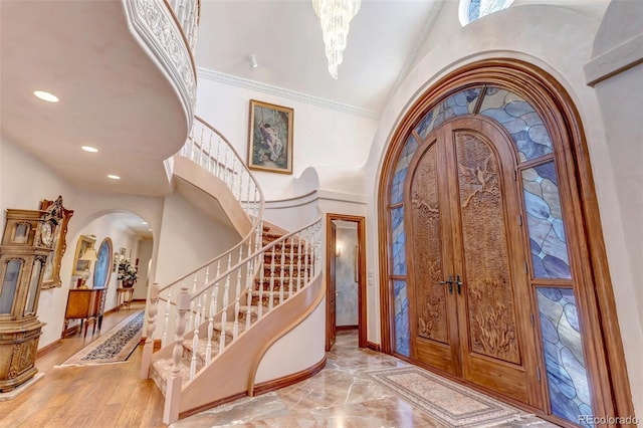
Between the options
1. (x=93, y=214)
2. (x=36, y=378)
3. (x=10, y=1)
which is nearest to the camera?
(x=10, y=1)

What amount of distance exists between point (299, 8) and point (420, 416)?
6.41 meters

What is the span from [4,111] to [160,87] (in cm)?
153

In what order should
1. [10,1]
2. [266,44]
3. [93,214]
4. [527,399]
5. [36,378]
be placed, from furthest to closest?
1. [266,44]
2. [93,214]
3. [36,378]
4. [527,399]
5. [10,1]

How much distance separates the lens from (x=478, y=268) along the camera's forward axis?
3.11 metres

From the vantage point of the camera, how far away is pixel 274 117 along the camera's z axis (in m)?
6.62

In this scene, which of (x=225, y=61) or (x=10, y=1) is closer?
(x=10, y=1)

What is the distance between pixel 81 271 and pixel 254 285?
4926 mm

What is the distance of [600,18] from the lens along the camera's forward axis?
218 centimetres

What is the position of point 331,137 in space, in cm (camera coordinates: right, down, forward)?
(23, -188, 718)

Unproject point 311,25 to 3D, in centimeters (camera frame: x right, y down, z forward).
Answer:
(-19, -369, 575)

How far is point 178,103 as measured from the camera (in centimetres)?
235

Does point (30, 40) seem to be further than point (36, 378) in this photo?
No

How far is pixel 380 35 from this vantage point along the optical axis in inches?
241

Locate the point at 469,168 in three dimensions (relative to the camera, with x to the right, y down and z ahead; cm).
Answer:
(167, -51, 330)

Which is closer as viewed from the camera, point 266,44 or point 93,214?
point 93,214

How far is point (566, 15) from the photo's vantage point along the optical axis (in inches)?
94.6

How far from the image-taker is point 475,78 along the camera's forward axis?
321cm

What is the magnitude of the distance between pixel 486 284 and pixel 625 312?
1138 millimetres

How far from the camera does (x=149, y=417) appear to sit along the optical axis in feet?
7.94

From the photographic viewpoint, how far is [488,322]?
9.71 feet

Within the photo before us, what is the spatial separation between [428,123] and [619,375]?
3.10 meters

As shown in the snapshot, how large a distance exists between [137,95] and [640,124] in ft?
10.9
